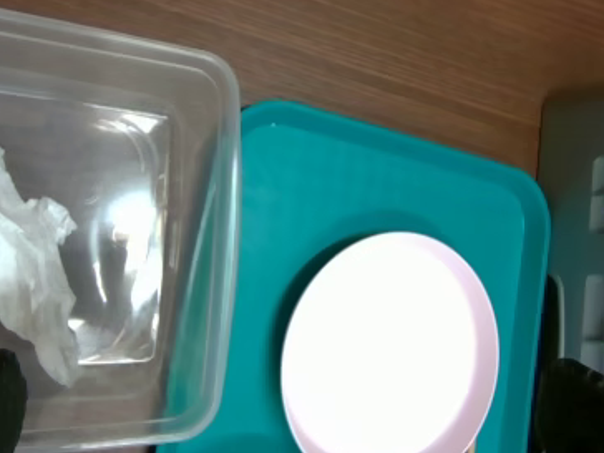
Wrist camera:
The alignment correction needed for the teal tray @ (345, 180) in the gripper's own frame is 46 millimetres to the right and 100 millimetres down.
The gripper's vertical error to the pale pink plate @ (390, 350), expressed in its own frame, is 218 millimetres down.
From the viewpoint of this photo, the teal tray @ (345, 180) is 406 millimetres away.
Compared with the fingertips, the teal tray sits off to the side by 46 millimetres to the right.
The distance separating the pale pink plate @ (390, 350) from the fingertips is 336 millimetres.
